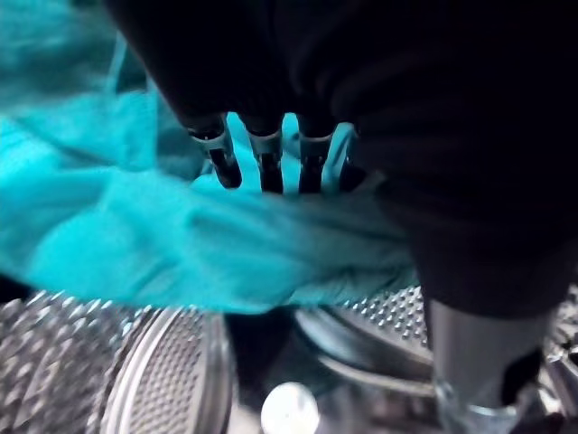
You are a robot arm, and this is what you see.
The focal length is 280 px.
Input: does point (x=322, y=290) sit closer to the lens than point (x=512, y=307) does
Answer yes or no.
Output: no
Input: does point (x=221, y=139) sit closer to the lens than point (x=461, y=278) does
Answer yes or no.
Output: no
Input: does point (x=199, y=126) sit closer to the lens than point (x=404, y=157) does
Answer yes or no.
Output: no
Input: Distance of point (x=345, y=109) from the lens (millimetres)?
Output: 65
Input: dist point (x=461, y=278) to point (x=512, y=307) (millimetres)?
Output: 14
